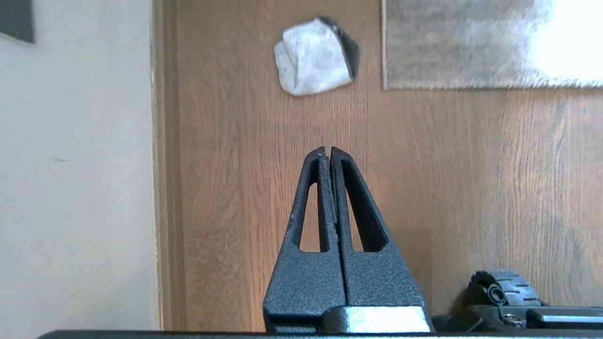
To pick up the cloth at (313, 59), how wide is it across in centimetres?

16 centimetres.

Calculate the distance from the cloth at (313, 59) to the base wheel at (504, 287). Report lengths in centimetres.

50 centimetres.

